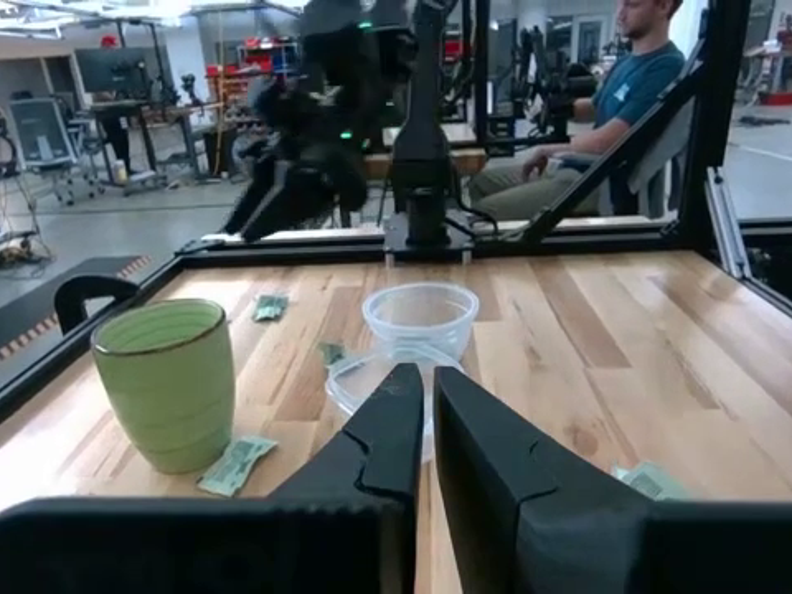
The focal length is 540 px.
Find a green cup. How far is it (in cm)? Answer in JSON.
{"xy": [157, 398], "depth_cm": 35.1}
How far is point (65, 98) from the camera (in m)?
4.47
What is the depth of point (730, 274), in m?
0.65
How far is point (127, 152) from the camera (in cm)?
470.1
